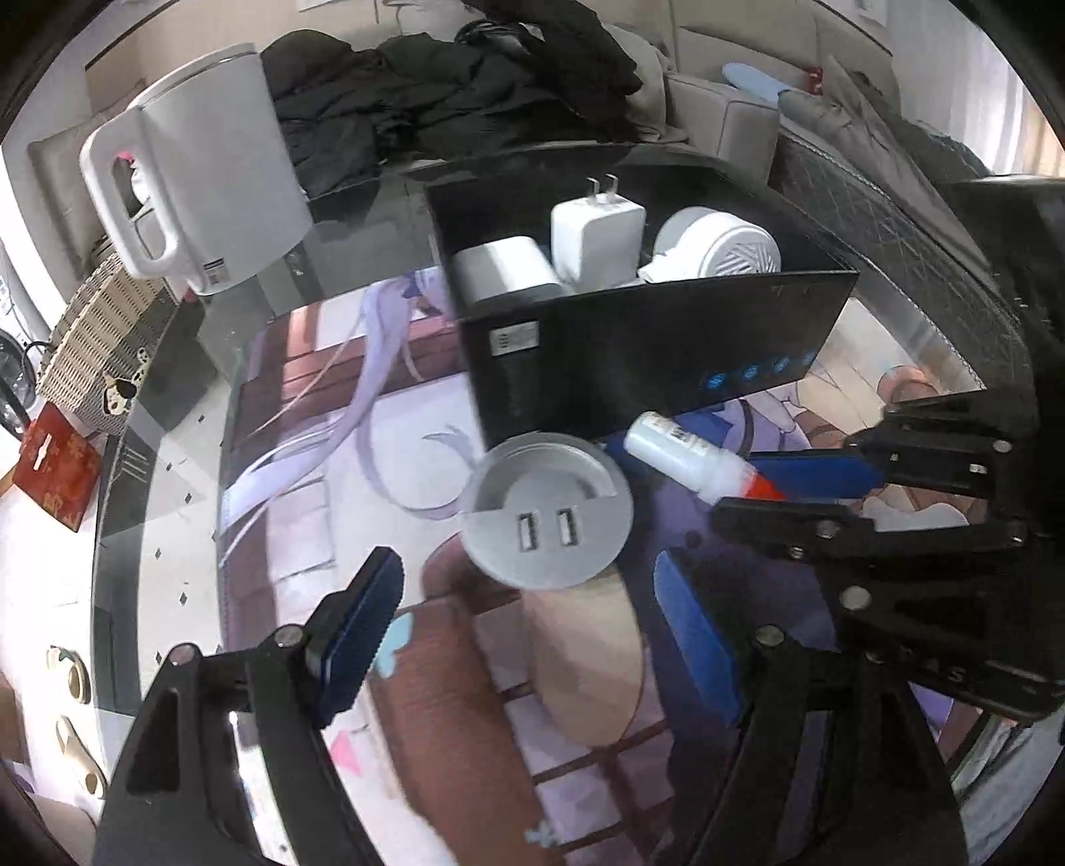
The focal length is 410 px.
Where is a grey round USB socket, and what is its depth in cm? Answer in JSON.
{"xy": [548, 511], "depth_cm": 13.3}
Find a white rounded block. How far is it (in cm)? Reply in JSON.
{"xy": [504, 270], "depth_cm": 16.0}
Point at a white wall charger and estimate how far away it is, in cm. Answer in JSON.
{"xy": [594, 233], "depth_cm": 17.6}
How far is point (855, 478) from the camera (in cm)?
10.9
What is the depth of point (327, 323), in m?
0.224
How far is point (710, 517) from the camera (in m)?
0.145
